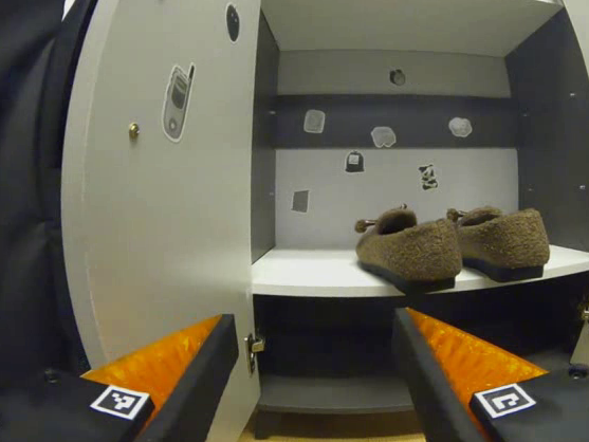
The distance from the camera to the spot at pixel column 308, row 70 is 62.2 cm.
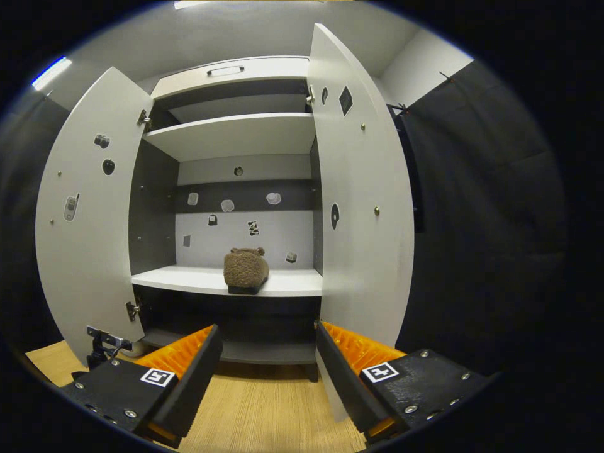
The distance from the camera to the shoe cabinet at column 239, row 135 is 49.6 cm.
